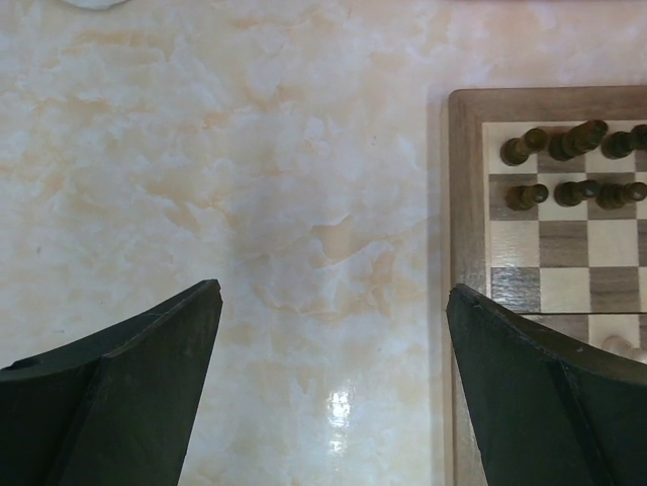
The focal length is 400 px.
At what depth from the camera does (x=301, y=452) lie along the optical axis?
0.28 meters

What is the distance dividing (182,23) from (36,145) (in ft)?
0.46

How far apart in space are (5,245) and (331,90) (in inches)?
10.32

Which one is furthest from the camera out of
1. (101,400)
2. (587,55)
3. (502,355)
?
(587,55)

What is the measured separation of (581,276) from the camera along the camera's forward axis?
0.25 metres

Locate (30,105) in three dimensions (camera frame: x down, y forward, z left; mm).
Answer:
(-101, 287, 219)

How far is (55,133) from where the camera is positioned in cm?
28.6

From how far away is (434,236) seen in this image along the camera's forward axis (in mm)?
275

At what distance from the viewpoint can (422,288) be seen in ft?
0.90

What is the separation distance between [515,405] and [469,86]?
0.24 metres

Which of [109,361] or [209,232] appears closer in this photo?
[109,361]

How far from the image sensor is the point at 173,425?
0.11 metres

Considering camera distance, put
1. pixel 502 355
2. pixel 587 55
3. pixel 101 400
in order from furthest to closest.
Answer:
pixel 587 55 → pixel 502 355 → pixel 101 400

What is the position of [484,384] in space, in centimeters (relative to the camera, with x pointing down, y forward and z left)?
(4.0, 11.1, -4.4)

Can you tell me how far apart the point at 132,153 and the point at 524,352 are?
0.28m

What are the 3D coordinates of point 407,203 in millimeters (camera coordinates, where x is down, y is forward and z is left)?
(-28, 276, -55)

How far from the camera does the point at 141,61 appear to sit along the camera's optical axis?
11.20 inches

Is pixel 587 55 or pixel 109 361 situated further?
pixel 587 55

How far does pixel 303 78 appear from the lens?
28.0 centimetres

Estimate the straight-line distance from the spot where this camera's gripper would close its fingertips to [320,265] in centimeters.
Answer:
12.8

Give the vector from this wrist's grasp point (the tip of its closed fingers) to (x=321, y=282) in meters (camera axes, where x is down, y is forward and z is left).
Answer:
(0.008, 0.128, 0.006)

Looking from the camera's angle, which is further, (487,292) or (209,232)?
(209,232)

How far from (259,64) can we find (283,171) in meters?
0.08

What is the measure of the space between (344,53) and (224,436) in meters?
0.28

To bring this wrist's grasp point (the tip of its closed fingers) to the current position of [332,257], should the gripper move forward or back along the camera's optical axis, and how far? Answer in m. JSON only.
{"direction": "forward", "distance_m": 0.128}

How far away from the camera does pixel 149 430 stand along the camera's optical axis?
0.311 feet

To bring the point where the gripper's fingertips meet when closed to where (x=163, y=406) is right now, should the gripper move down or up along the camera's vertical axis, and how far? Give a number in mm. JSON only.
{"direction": "down", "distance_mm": 23}
